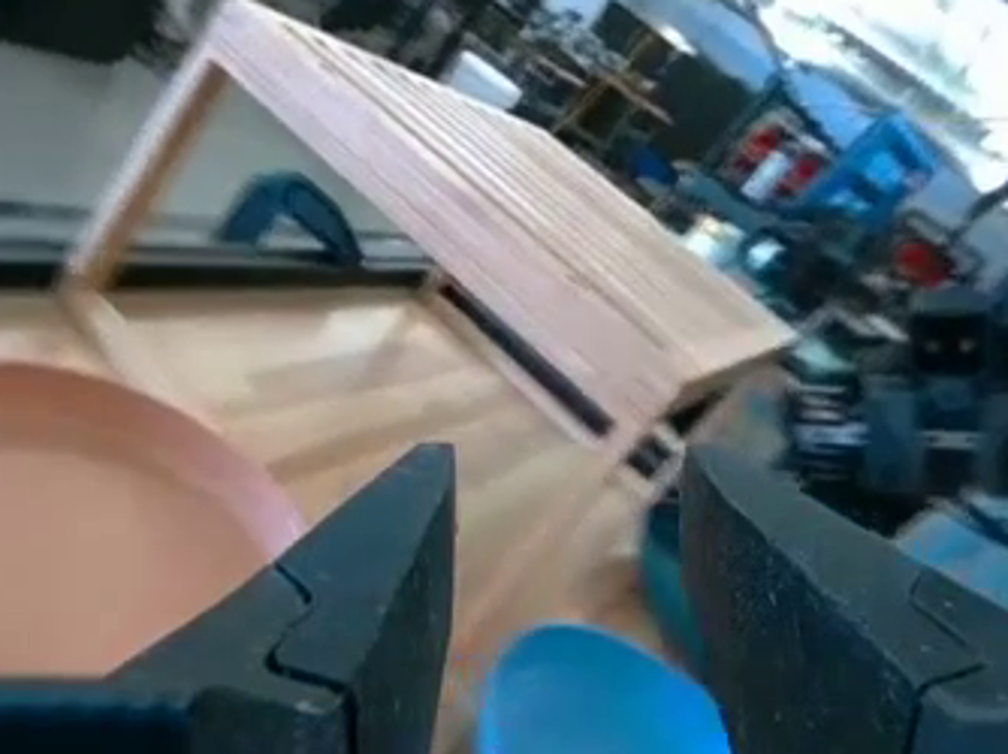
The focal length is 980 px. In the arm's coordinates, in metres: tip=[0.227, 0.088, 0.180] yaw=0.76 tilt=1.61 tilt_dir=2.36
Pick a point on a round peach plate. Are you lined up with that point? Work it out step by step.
Round peach plate: at (46, 517)
Spot straight below the gripper: below the picture
Error right in the picture: about -0.075 m
Error up in the picture: about 0.210 m
Picture right, in the arm's axes = (cos(yaw), sin(yaw)) = (cos(0.76), sin(0.76)) = (0.725, 0.689)
Picture up, in the arm's axes = (-sin(yaw), cos(yaw)) = (-0.689, 0.725)
Move = error right * picture right + error up * picture up = -0.075 * (0.725, 0.689) + 0.210 * (-0.689, 0.725) = (-0.199, 0.101) m
New position = tip + move = (0.227, 0.088) + (-0.199, 0.101) = (0.028, 0.189) m
Distance to move = sqrt((-0.199)^2 + 0.101^2) = 0.223 m
Lined up (within 0.02 m)? 0.223 >= 0.02, so no
